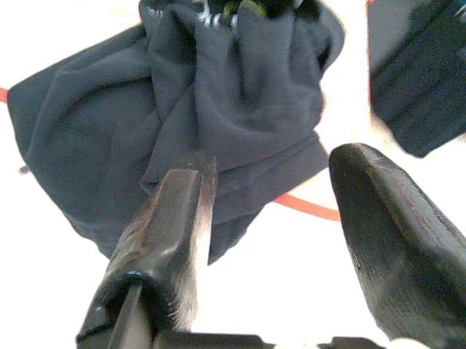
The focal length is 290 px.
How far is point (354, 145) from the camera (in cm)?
8.9
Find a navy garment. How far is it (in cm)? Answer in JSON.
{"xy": [226, 85], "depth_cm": 18.6}
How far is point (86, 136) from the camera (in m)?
0.20
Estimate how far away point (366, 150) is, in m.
0.08
